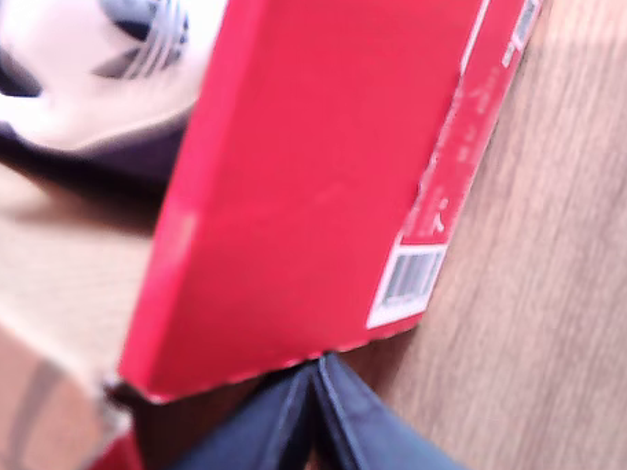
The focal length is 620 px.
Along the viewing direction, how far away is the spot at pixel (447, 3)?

113 mm.

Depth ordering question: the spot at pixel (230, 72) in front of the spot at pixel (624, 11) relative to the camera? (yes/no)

Yes.

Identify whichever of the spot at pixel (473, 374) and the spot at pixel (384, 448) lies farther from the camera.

The spot at pixel (473, 374).

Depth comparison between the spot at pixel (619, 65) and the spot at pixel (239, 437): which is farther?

The spot at pixel (619, 65).

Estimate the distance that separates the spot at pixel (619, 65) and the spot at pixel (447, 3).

66 mm.

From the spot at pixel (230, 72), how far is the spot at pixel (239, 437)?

52 mm.

